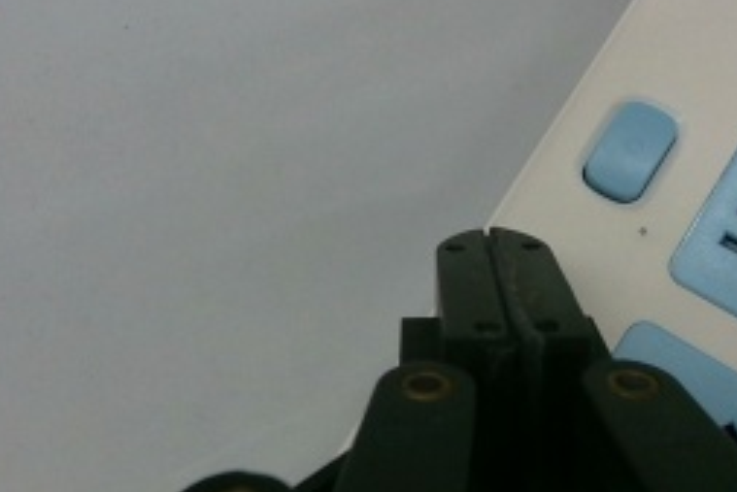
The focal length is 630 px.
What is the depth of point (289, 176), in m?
0.164
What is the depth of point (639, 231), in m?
0.110
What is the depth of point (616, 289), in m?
0.109
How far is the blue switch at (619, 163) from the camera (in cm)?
11.1
